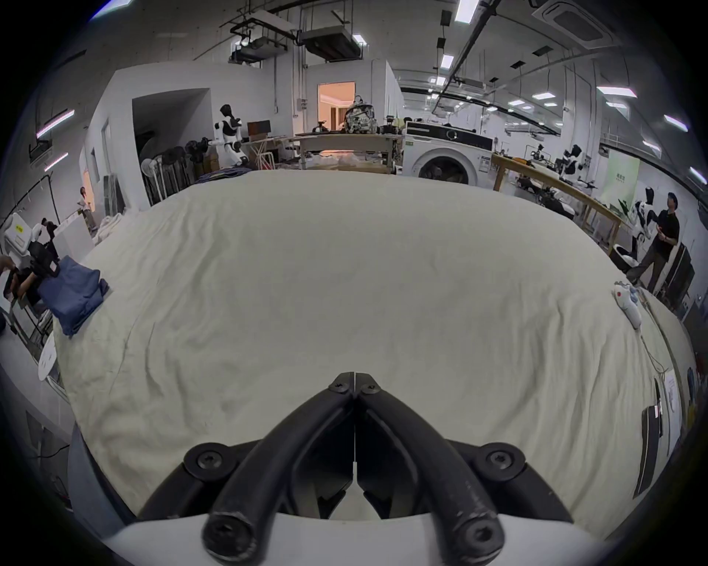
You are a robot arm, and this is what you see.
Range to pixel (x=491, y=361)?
Approximately 0.184 m
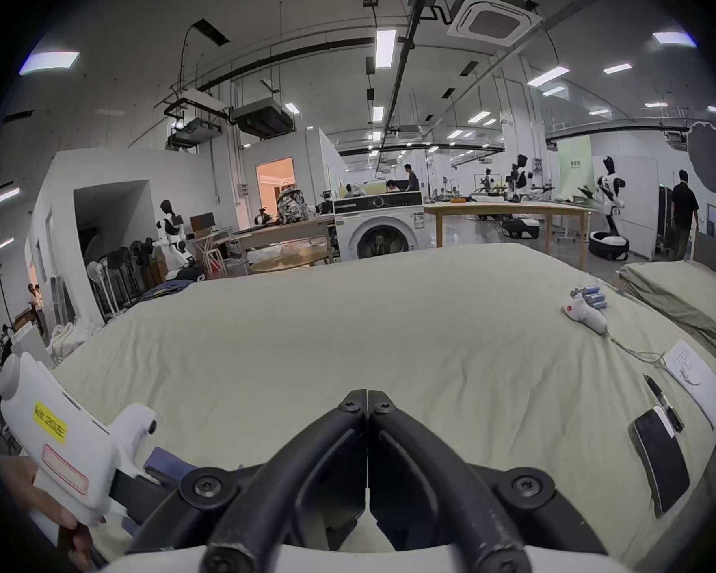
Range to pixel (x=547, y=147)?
Approximately 4.189 m
